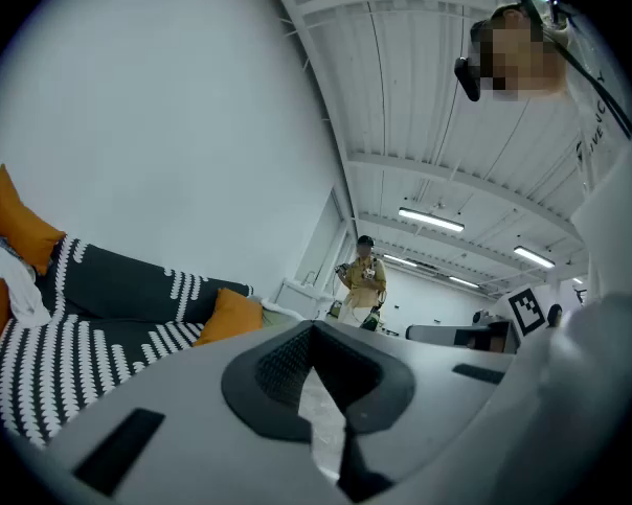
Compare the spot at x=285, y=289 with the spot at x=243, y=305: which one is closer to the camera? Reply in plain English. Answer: It looks like the spot at x=243, y=305 is nearer.
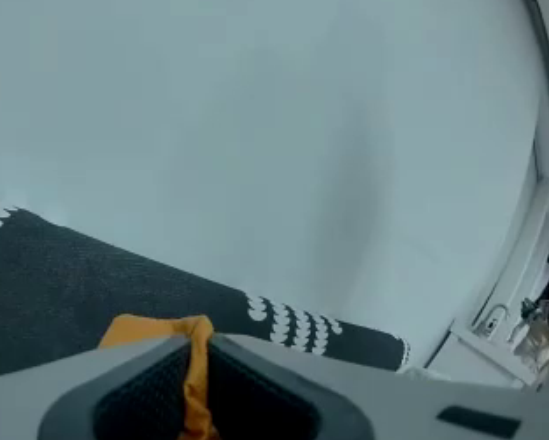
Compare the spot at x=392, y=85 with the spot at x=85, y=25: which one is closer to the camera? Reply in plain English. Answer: It looks like the spot at x=85, y=25 is nearer.
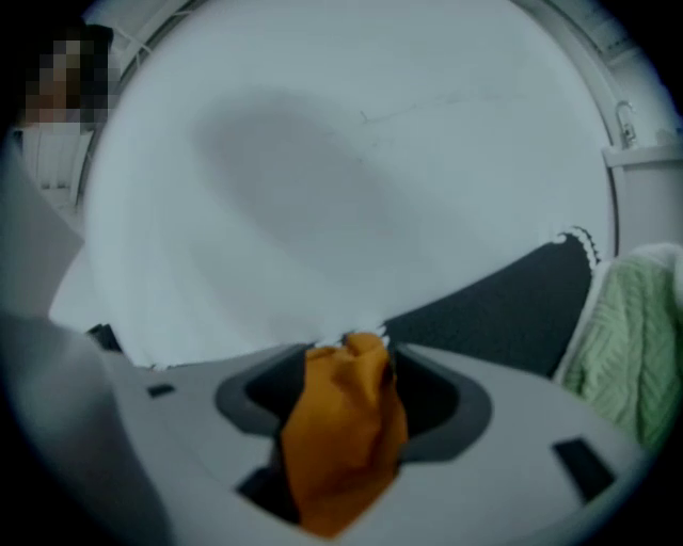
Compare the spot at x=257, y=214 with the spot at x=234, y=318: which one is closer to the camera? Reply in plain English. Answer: It looks like the spot at x=257, y=214 is nearer.
